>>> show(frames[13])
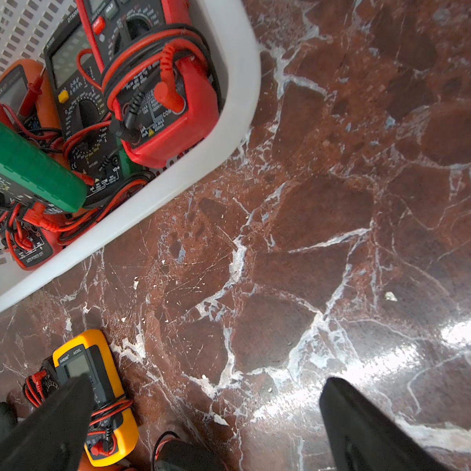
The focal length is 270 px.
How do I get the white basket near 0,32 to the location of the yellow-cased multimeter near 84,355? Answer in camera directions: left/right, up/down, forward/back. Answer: Right by 6.1 centimetres, then down by 33.0 centimetres, then forward by 5.3 centimetres
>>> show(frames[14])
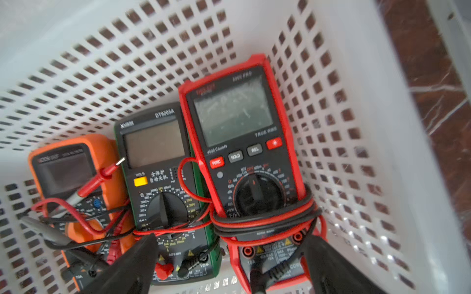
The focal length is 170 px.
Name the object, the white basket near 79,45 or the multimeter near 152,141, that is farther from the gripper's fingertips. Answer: The white basket
